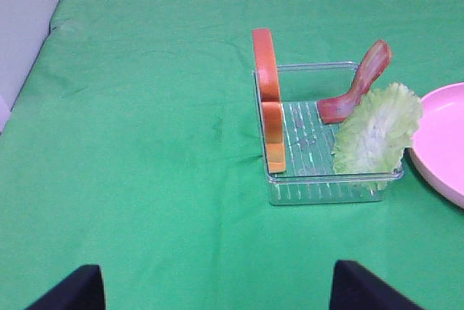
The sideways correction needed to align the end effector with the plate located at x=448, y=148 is 271 mm to the right.
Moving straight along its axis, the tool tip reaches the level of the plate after 353 mm.
